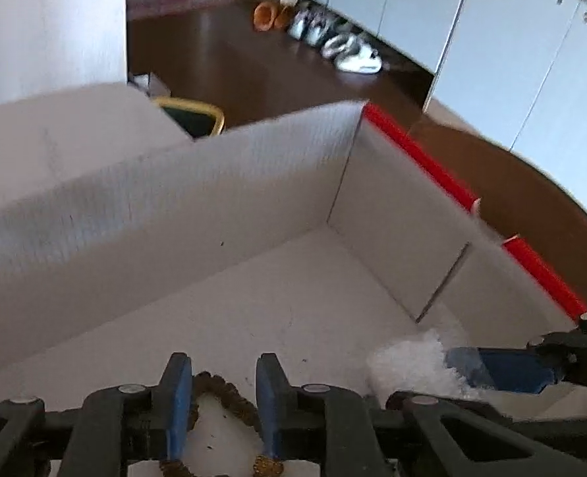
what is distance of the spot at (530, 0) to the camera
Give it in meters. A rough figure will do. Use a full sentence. The z-distance from the camera to the spot at (530, 0) is 1.40 m.
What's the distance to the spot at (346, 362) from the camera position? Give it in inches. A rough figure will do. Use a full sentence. From the lens, the spot at (346, 362) is about 12 in away.
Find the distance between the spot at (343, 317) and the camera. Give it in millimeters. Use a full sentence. The spot at (343, 317) lies at roughly 313 mm from the camera.
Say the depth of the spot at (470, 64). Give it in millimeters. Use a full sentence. In this image, the depth of the spot at (470, 64) is roughly 1715 mm.
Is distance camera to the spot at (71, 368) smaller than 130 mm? nope
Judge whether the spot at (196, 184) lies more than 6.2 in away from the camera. yep
